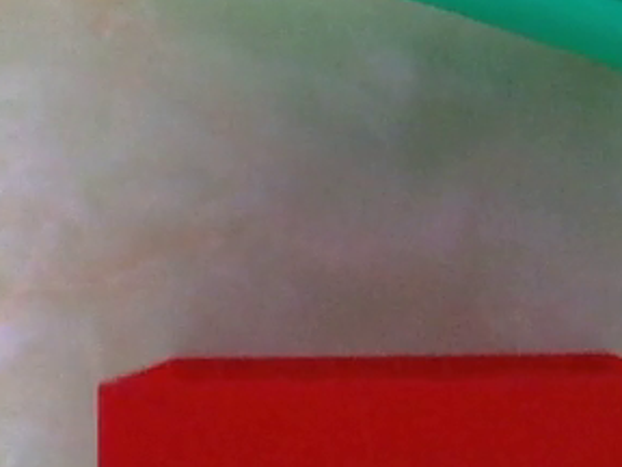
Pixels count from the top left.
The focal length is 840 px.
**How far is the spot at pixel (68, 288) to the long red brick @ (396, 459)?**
Around 59 mm.

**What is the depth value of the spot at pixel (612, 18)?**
Around 88 mm.

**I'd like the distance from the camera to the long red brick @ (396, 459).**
Around 89 mm.

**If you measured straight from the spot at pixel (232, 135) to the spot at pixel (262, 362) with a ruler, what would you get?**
Around 33 mm.

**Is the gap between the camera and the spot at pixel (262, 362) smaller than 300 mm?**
Yes.

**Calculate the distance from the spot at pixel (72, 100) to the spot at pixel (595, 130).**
Around 77 mm.

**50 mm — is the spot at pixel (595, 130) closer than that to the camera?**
No.

